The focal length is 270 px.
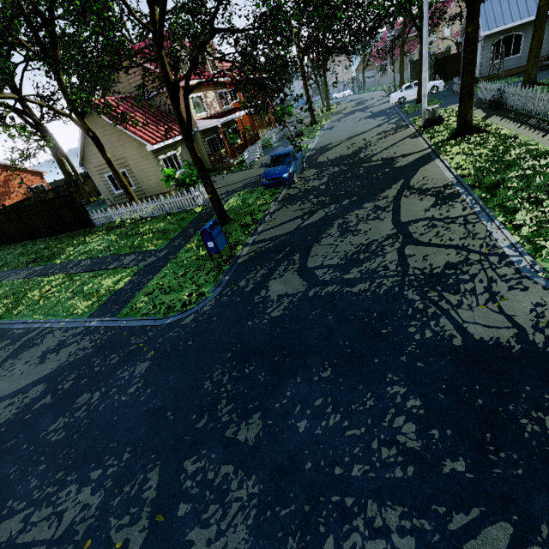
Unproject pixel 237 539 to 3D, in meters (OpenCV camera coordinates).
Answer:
(-0.42, 2.99, 3.10)

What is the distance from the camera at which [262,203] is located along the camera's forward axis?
1295 centimetres

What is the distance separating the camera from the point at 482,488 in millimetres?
2887

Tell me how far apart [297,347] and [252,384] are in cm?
104

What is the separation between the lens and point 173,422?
15.0 ft

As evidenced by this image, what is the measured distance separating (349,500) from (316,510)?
1.30 ft

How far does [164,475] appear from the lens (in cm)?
389

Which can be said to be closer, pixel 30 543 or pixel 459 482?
pixel 459 482

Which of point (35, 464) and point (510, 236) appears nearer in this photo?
point (35, 464)

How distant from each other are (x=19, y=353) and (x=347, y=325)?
9061 millimetres

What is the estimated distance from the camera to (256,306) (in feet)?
21.4

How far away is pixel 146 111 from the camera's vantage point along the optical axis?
19422 mm

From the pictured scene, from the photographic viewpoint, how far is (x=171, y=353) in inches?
235

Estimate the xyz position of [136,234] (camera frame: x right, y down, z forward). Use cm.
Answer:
(-697, -202, 1390)

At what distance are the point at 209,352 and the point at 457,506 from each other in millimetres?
4389

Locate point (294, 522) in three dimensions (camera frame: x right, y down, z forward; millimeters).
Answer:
(226, 2783, 3076)

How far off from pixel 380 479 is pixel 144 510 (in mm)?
3041

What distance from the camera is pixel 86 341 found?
731cm

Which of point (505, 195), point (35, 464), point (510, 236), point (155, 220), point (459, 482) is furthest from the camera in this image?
point (155, 220)

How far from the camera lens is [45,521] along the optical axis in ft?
12.6

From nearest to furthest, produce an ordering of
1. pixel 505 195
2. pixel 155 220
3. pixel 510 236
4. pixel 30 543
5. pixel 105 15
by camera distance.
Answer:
pixel 30 543 < pixel 510 236 < pixel 105 15 < pixel 505 195 < pixel 155 220

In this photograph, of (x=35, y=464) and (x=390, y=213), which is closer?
(x=35, y=464)

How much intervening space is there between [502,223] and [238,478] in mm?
7708
